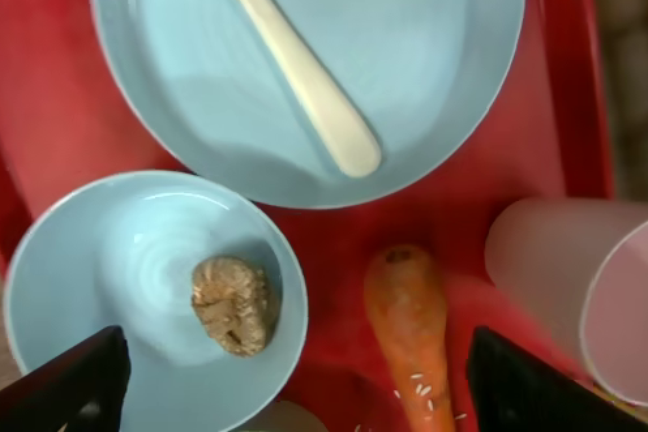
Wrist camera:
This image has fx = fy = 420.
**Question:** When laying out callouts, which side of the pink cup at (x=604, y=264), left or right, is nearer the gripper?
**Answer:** Left

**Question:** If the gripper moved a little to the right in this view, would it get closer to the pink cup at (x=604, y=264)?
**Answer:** Yes

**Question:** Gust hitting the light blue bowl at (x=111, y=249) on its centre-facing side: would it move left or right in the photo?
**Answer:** Left

